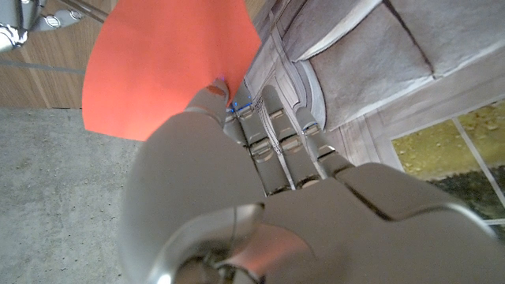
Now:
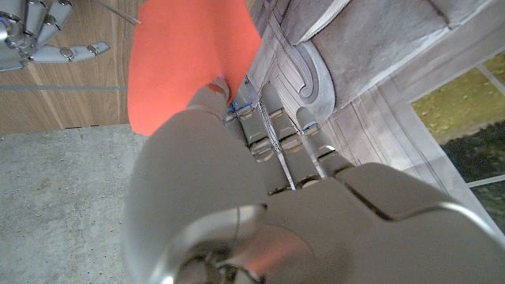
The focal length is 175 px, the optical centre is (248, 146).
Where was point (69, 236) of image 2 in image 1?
[47, 219]
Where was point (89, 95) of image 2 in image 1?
[81, 79]
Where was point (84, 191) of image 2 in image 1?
[66, 175]
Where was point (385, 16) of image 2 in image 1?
[379, 52]
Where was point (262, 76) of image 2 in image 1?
[259, 85]
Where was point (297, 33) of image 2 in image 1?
[296, 51]
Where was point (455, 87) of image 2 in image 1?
[431, 134]
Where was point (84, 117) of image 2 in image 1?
[73, 98]
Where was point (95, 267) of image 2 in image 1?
[71, 254]
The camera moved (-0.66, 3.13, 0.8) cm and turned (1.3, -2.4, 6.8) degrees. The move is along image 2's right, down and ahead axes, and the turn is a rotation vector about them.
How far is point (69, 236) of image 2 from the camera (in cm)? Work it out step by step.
In image 1: (47, 219)
Lens distortion: small, but non-square pixels can throw off triangulation
Depth ≈ 56.3 cm
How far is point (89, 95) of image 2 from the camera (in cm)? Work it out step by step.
In image 1: (81, 79)
Lens distortion: small, but non-square pixels can throw off triangulation
Depth ≈ 57.1 cm
